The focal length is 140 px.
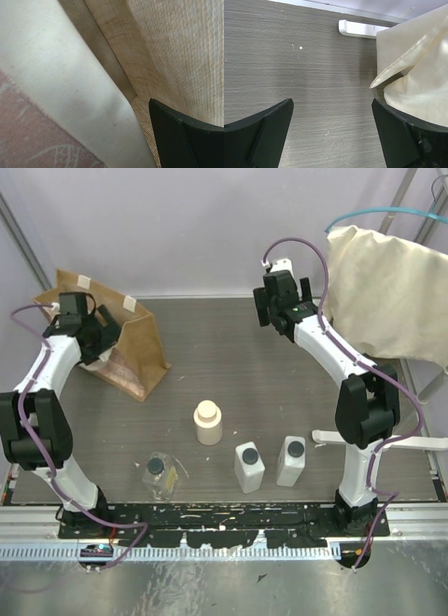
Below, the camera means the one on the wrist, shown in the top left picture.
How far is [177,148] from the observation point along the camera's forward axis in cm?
8.6

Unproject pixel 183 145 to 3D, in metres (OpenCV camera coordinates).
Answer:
(0.042, 0.036, 0.080)

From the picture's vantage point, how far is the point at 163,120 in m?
0.108

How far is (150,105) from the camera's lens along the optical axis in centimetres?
14.6

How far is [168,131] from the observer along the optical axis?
0.326ft

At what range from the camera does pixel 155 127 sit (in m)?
0.127

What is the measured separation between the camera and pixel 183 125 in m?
0.080

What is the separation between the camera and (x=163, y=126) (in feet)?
0.357

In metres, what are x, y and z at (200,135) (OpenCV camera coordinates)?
(0.042, 0.024, 0.064)

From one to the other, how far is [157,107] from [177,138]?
0.038 meters

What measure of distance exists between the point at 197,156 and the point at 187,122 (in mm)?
19

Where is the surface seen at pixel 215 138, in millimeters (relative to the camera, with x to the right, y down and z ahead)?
(42, 22, 56)

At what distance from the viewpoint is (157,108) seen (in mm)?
124

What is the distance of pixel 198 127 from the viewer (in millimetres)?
73

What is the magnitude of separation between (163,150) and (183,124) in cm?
3.9
